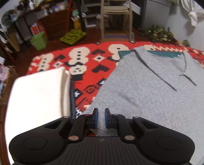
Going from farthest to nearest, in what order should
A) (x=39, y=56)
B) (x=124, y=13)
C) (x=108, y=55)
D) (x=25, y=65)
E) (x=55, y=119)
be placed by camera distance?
(x=25, y=65) > (x=124, y=13) > (x=39, y=56) > (x=108, y=55) > (x=55, y=119)

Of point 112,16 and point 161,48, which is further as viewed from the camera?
point 112,16

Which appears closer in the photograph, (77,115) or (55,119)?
(55,119)

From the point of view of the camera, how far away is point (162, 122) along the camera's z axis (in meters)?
0.162

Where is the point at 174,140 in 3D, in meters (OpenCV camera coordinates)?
(0.053, 0.038, 0.047)

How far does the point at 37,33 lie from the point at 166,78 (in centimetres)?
193.2

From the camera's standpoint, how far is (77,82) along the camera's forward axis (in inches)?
8.96

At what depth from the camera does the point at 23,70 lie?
3.371 ft

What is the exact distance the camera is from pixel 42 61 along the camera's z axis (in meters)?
0.286

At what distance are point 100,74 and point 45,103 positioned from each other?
0.150m

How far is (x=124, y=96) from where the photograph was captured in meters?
0.198

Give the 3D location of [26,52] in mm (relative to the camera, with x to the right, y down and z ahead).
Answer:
(-1466, -690, 1281)

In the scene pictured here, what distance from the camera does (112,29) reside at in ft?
4.301

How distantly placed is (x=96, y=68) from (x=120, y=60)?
70 mm

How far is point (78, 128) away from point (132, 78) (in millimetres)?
179

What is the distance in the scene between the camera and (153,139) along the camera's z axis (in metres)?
0.055

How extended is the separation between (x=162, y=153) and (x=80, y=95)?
0.196 m

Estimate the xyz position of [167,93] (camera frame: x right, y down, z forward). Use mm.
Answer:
(162, 11, 195)

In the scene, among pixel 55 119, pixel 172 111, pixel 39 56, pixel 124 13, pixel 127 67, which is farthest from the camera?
pixel 124 13

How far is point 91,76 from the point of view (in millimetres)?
237

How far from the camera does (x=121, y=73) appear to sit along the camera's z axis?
227 millimetres

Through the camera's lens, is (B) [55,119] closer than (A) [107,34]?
Yes

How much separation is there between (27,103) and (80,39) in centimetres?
132.0
